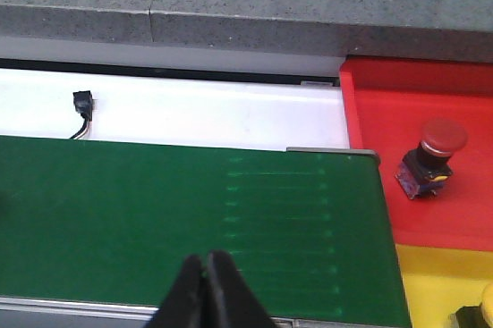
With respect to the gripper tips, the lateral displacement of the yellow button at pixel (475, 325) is 18.7 cm right.
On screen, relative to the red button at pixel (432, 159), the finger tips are lower.
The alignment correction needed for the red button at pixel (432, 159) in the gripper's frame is 19.6 cm right and 5.9 cm down.
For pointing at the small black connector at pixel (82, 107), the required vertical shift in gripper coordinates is down.
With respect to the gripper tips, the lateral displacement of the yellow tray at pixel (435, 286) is 18.8 cm right.
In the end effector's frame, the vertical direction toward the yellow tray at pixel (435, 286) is down.
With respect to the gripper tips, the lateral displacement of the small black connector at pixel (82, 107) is 14.5 cm left.
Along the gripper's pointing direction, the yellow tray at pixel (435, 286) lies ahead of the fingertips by 21.6 cm.
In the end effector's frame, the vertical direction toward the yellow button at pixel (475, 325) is down.
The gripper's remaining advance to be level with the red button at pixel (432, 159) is 27.1 cm.
